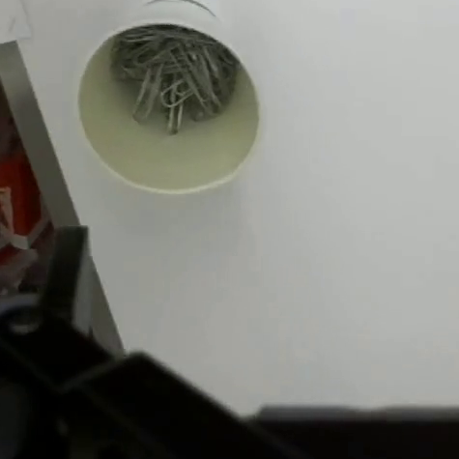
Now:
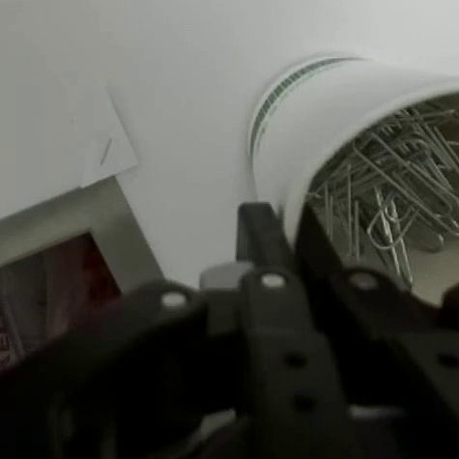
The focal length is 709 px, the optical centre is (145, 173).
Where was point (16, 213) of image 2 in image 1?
out of view
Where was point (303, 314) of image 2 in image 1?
on the gripper
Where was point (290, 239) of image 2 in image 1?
on the gripper
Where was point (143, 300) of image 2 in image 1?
on the gripper
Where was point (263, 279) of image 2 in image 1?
on the gripper
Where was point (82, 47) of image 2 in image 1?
out of view
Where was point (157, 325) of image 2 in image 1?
on the gripper
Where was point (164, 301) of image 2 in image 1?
on the gripper
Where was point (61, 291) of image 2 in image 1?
out of view
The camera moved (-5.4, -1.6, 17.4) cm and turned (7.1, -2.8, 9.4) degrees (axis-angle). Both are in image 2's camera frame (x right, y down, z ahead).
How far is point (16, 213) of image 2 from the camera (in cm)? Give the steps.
In image 1: out of view, so can't triangulate
Depth ≈ 28.5 cm
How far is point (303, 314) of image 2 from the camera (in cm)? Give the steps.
In image 1: it moves with the camera, so can't triangulate
Depth ≈ 11.6 cm
